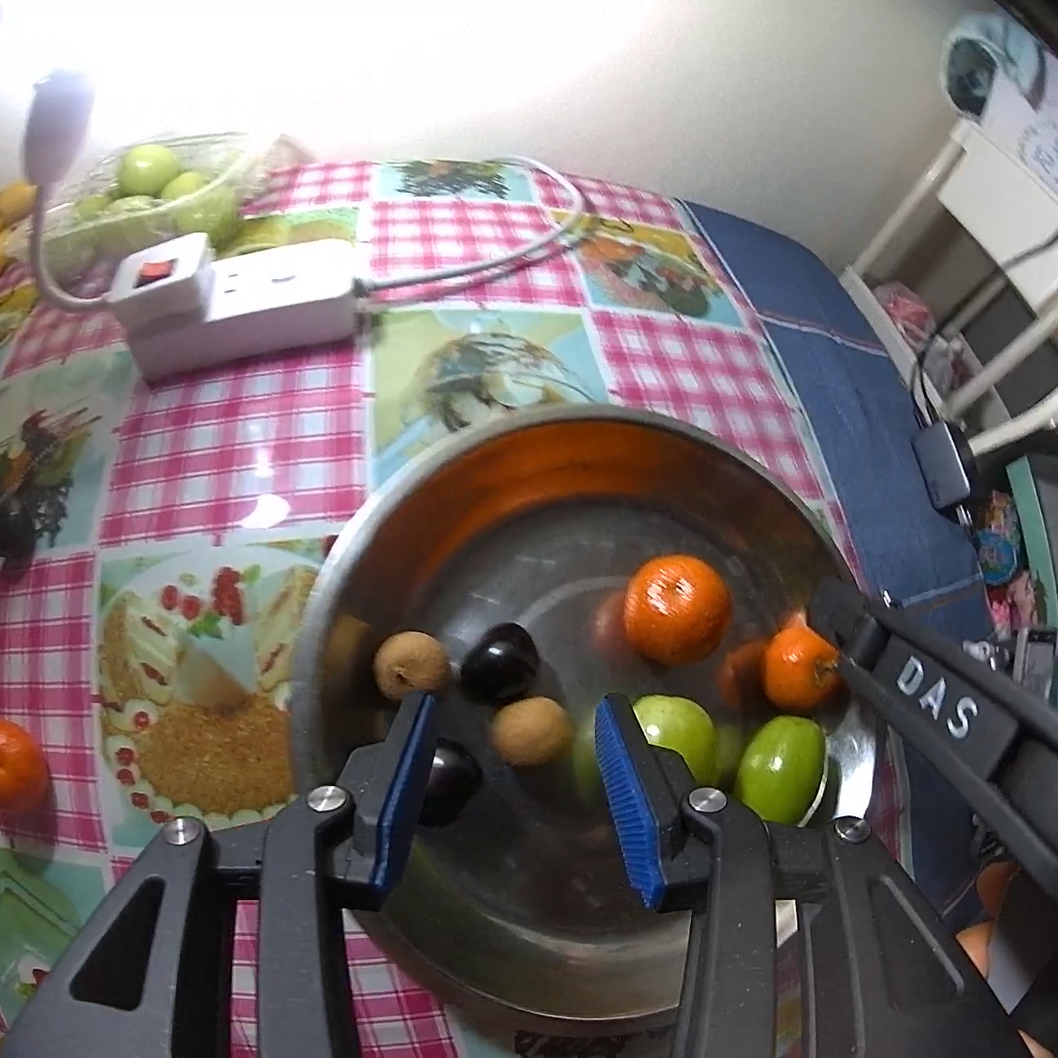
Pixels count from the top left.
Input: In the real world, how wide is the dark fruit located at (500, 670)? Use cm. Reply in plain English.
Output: Looks like 2.2 cm.
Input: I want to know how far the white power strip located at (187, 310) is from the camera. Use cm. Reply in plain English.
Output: That's 16.4 cm.
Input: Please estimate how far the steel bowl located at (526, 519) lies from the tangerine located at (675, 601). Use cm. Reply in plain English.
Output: About 6.5 cm, straight-line.
